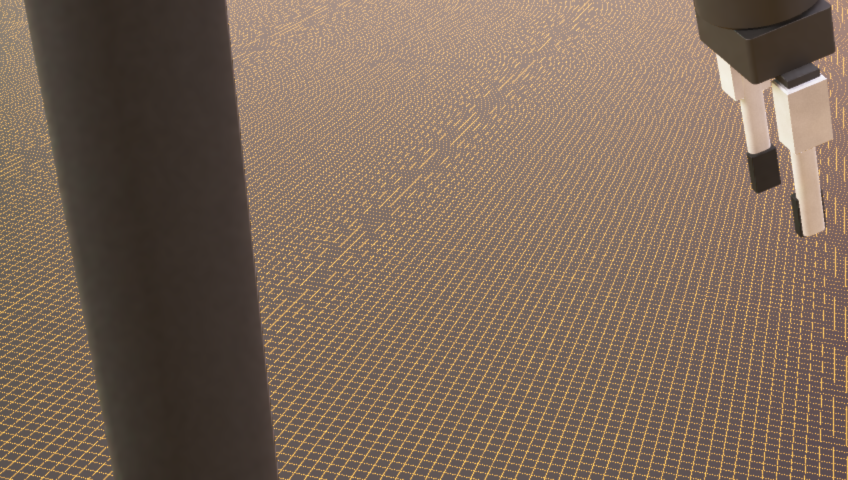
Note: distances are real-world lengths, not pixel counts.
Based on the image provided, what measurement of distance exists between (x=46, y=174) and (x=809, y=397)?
1026 millimetres

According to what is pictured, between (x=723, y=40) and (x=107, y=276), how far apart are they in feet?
1.489

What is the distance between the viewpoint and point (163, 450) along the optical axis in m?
0.424

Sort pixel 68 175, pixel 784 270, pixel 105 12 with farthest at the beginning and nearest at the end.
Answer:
pixel 784 270 → pixel 68 175 → pixel 105 12

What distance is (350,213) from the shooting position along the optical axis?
1.577m

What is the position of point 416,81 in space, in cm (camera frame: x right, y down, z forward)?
(-1.3, -28.2, 218.5)

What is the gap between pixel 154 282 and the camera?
0.392 meters

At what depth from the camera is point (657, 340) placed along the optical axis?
1283mm

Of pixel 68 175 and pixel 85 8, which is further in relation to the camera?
pixel 68 175

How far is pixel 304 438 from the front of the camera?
107.4cm

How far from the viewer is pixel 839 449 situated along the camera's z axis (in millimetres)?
1099

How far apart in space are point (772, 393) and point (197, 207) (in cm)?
91.4

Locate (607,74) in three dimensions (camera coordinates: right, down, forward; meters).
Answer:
(0.342, -0.309, 2.295)

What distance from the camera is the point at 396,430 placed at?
1.094 m

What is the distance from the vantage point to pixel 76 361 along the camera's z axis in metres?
1.182

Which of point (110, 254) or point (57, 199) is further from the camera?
point (57, 199)

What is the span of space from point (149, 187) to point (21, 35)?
6.989 ft

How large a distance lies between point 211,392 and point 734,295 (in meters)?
1.069

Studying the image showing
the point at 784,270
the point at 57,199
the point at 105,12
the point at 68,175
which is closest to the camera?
the point at 105,12

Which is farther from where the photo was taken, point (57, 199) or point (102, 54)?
point (57, 199)

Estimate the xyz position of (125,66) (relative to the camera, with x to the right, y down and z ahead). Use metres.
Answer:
(-0.087, -0.051, 0.359)

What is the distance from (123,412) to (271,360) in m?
0.784

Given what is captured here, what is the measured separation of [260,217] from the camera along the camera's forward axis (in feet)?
5.082
